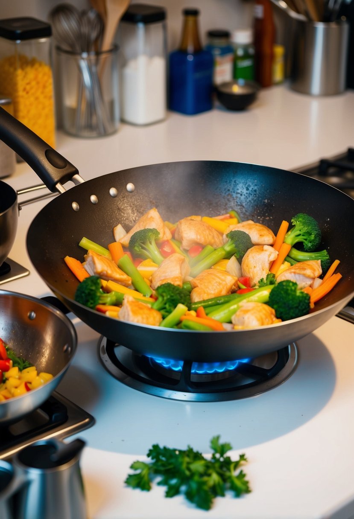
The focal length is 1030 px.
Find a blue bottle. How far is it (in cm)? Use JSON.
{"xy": [190, 71], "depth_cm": 172.7}
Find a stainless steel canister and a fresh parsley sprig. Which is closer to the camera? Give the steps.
Stainless steel canister: at (320, 57), depth ≈ 182.9 cm
Fresh parsley sprig: at (191, 473), depth ≈ 101.5 cm
Compare the depths: 101.5 < 182.9
Closer to the camera: fresh parsley sprig
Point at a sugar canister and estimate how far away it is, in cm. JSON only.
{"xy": [142, 64], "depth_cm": 165.5}
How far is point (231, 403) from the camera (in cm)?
110.6
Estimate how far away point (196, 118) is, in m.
1.756
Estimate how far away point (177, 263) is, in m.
1.173
